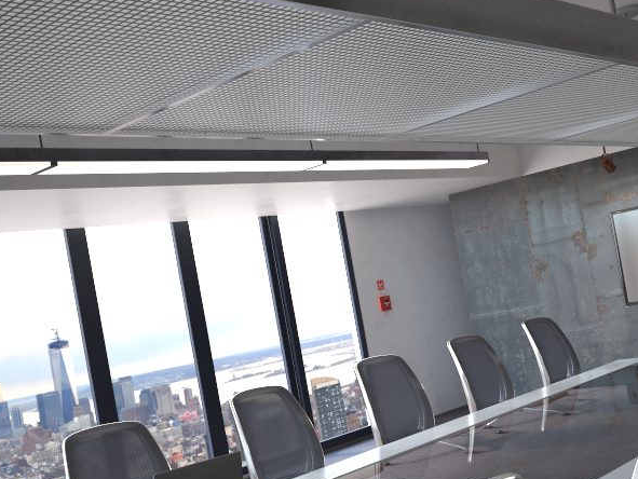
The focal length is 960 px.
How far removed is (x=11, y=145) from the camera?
234 inches

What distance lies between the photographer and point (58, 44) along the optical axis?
259cm

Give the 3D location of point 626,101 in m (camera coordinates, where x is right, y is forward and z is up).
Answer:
(1.64, 5.08, 0.74)

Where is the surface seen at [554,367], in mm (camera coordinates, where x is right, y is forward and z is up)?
(1702, 6804, -924)

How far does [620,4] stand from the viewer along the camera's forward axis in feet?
23.4

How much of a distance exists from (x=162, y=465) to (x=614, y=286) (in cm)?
644

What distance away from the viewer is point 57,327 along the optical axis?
8139 millimetres

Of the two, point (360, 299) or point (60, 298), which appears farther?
point (360, 299)

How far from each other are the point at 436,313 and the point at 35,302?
5.35 metres

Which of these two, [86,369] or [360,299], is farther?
[360,299]

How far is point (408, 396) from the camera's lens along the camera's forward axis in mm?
5732

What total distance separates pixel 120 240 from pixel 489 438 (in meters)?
5.03

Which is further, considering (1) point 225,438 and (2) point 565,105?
(1) point 225,438

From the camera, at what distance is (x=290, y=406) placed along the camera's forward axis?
16.4 feet

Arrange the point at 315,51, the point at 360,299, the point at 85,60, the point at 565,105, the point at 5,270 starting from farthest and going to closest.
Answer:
the point at 360,299, the point at 5,270, the point at 565,105, the point at 315,51, the point at 85,60

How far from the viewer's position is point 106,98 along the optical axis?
3.22 metres

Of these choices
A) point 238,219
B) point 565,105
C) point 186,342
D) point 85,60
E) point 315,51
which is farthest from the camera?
point 238,219

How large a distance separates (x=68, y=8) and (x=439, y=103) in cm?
222

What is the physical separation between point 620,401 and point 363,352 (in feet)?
19.3

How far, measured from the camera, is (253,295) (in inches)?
385

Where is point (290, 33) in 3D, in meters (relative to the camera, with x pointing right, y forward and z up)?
(-0.08, 2.83, 0.60)

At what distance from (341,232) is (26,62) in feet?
26.9

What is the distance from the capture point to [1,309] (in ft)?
25.7
